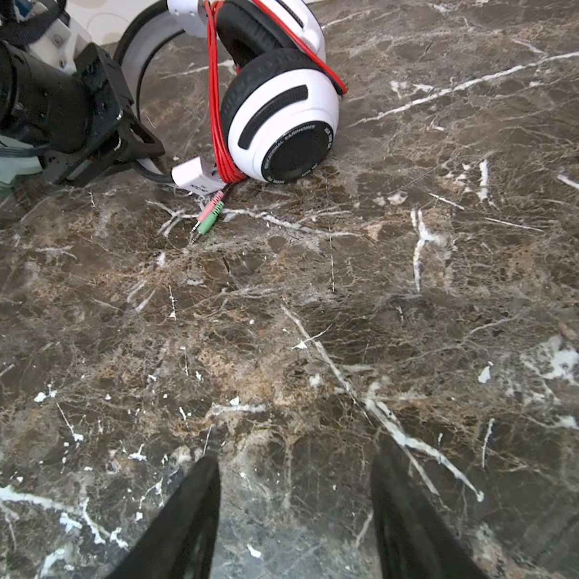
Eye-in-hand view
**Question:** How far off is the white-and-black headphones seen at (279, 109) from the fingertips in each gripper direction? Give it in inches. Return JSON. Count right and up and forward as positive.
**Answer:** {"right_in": -0.4, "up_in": 3.5, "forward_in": 8.3}

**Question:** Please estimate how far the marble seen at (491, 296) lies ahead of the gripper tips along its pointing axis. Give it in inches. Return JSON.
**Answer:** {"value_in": 5.6}

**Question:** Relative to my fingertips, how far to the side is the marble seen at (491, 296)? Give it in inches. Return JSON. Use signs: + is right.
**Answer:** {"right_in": 5.6}

